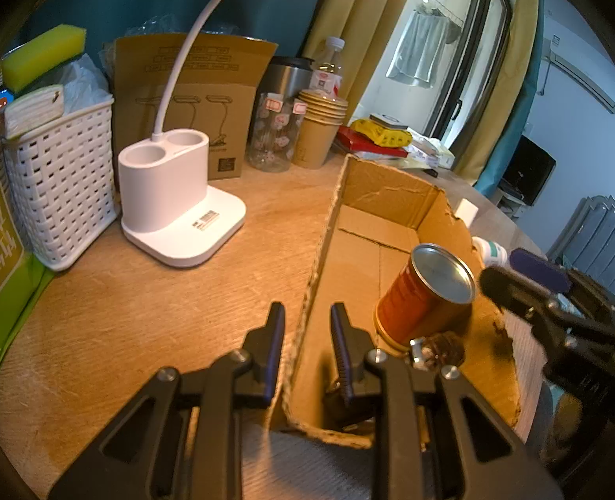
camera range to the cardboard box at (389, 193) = 10.6 inches.
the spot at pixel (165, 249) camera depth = 6.3 inches.
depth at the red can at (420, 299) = 5.2 inches.
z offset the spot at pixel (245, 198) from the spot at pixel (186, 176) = 3.2 inches.
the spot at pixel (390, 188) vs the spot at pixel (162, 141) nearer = The spot at pixel (162, 141).
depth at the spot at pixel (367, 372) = 3.0 inches.
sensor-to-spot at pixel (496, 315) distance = 4.5 inches.
